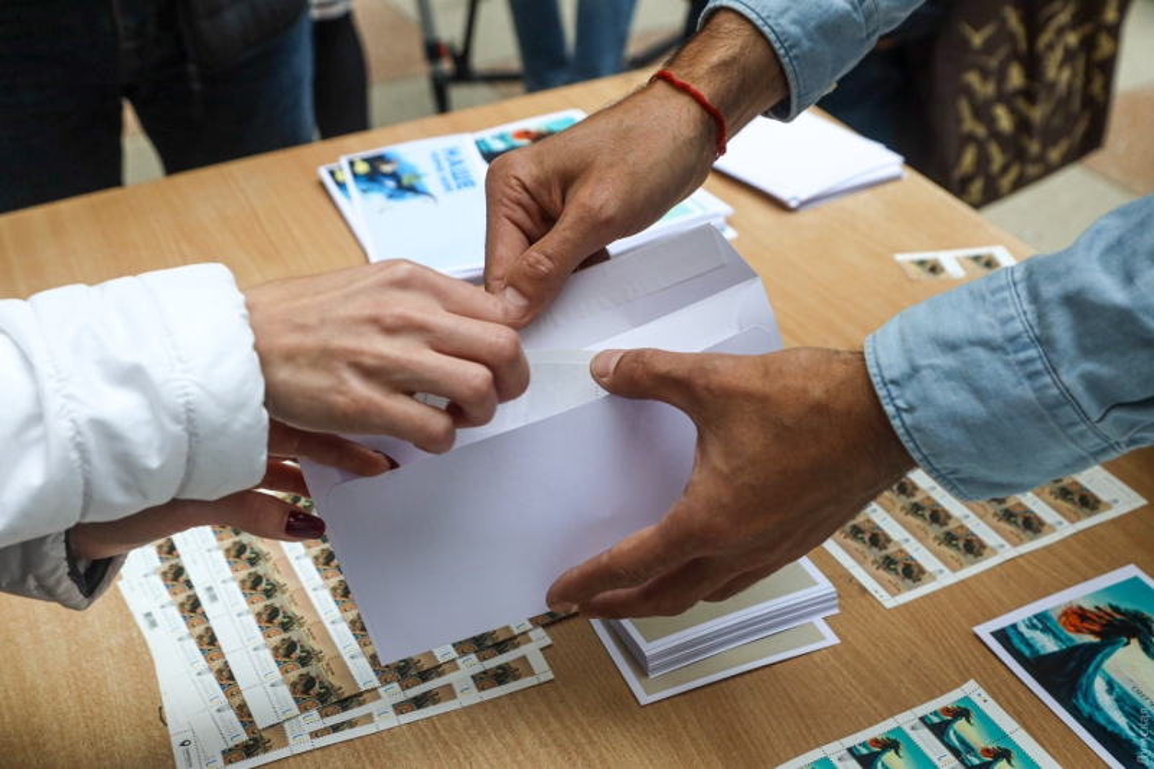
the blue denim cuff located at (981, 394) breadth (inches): 4.8
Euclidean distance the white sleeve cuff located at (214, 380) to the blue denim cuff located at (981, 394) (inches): 15.6
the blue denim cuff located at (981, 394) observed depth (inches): 29.5
